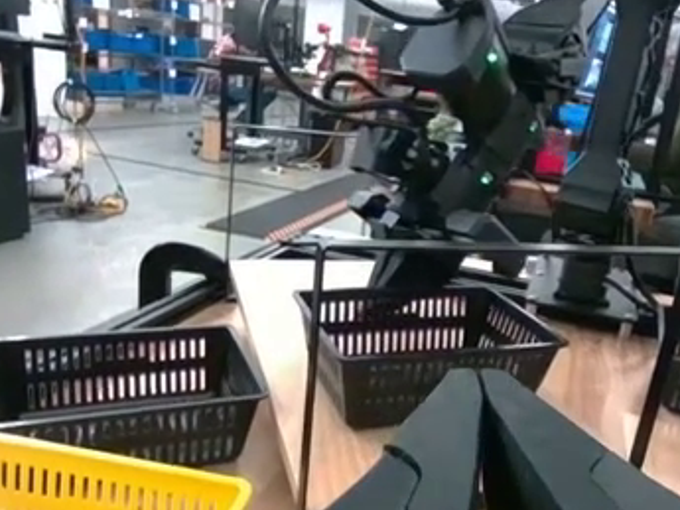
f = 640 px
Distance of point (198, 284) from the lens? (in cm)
The depth is 67.3 cm.
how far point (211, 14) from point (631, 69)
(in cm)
Estimated: 468.9 cm.
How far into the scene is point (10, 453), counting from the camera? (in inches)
13.0 in or so.
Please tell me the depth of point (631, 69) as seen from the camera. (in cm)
It's roughly 52.1 cm from the lens.
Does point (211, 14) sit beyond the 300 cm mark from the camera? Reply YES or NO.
YES.
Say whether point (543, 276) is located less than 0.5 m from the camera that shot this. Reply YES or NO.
NO.
